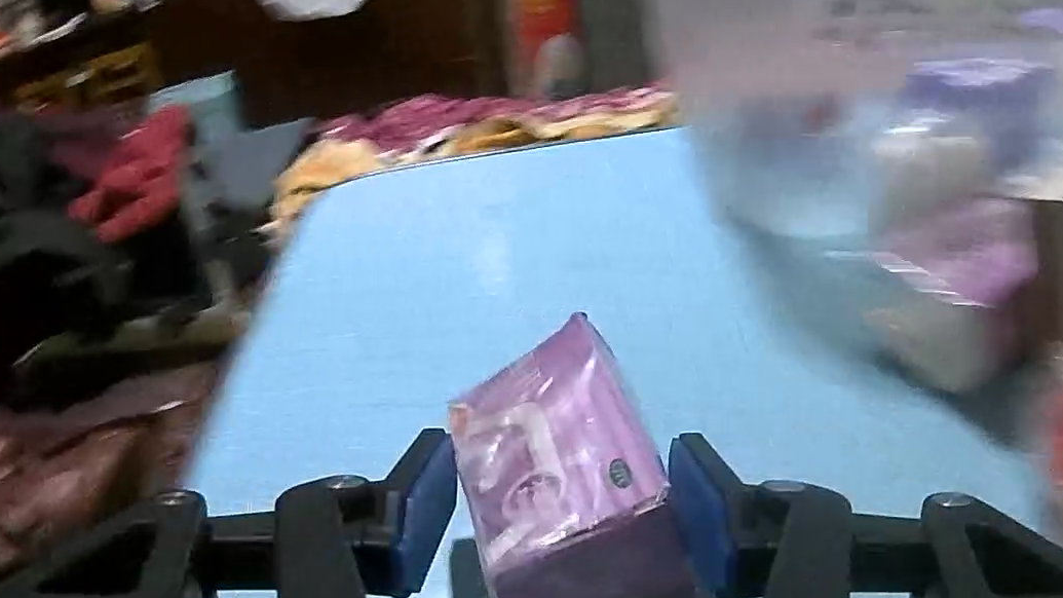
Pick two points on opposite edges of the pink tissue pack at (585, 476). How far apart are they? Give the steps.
Physical size ≈ 3.5 cm
Edges: (471, 518), (655, 451)
Size in the image = √((655 - 471)² + (518 - 451)²) = 196 px
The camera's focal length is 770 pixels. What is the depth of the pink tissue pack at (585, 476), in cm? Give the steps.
Depth = focal length × physical size / size in the image = 770 × 3.5 / 196 = 13.8 cm
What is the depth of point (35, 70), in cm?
218.4
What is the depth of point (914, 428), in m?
0.181
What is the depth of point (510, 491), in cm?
13.1
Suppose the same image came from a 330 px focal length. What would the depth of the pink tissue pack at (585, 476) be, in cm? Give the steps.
Depth = focal length × physical size / size in the image = 330 × 3.5 / 196 = 5.9 cm
